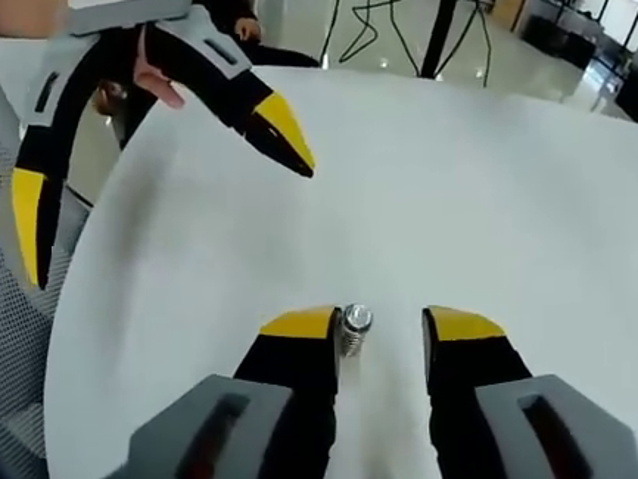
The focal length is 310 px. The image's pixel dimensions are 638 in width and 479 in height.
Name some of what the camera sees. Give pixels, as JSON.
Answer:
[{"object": "pin", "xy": [355, 317]}]

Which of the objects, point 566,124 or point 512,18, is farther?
point 512,18

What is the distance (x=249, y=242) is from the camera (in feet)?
0.76

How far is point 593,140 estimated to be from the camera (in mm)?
389

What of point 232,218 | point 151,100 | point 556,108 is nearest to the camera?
point 232,218

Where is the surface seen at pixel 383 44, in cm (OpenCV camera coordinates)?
(48.7, -156.7, 213.5)

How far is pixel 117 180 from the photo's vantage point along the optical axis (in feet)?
0.84

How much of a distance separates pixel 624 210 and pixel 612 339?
24.4 cm

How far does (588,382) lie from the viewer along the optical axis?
159 mm

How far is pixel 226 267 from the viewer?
218 mm

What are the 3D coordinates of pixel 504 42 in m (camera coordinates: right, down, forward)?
(2.350, -2.502, 2.899)

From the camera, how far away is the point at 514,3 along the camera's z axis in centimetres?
281.2

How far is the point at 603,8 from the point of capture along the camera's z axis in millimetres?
2189

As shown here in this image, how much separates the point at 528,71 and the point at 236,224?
3479mm

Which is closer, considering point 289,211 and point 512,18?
point 289,211

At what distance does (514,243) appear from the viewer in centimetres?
24.7

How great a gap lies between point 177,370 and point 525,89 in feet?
9.57

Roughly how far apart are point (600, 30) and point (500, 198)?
5287 millimetres
